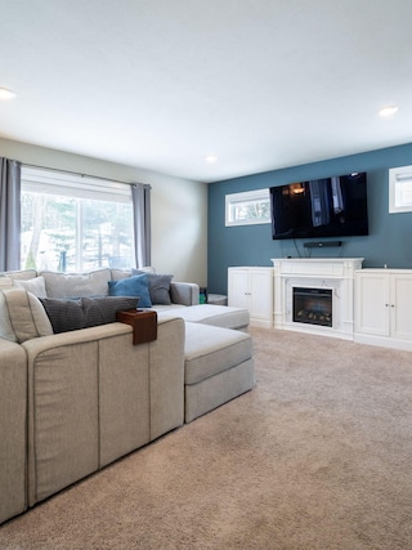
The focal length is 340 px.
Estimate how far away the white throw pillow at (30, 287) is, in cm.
355.7
